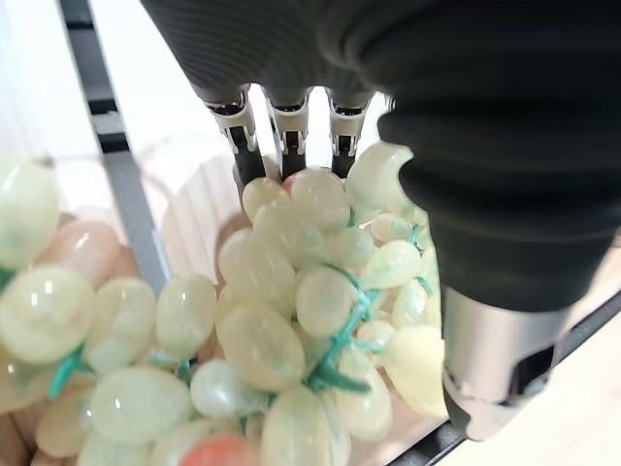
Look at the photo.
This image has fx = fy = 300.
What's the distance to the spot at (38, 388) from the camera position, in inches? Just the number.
3.3
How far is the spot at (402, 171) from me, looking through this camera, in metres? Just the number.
0.064
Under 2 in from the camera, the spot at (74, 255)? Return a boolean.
false
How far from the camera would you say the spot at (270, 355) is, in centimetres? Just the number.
8.8
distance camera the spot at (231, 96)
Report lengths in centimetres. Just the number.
10.2
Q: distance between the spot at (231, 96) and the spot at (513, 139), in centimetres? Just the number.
8.9
